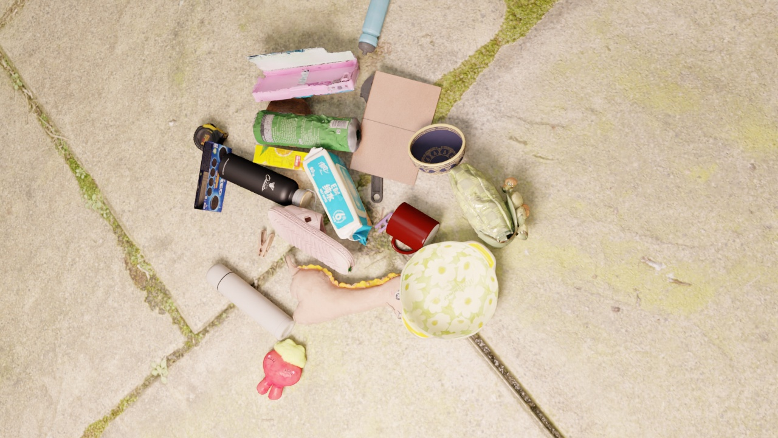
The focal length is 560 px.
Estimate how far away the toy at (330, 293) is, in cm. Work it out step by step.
Edge pixels: (290, 290), (400, 284)
Physical size across the view ≈ 22.6 cm
Apparent size = √((400 − 290)² + (290 − 284)²) = 110 px
Depth = focal length × physical size ÷ apparent size = 560 × 22.6 ÷ 110 = 115.1 cm
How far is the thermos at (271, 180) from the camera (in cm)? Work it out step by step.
Edge pixels: (219, 161), (312, 203)
Physical size across the view ≈ 21.9 cm
Apparent size = √((312 − 219)² + (203 − 161)²) = 102 px
Depth = focal length × physical size ÷ apparent size = 560 × 21.9 ÷ 102 = 120.2 cm
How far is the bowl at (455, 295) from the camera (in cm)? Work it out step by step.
Edge pixels: (399, 290), (498, 290)
Physical size across the view ≈ 19.3 cm
Apparent size = 498 − 399 = 99 px
Depth = focal length × physical size ÷ apparent size = 560 × 19.3 ÷ 99 = 109.2 cm
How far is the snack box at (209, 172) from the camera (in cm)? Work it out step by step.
Edge pixels: (218, 143), (207, 210)
Physical size across the view ≈ 15.1 cm
Apparent size = √((218 − 207)² + (210 − 143)²) = 68 px
Depth = focal length × physical size ÷ apparent size = 560 × 15.1 ÷ 68 = 124.4 cm
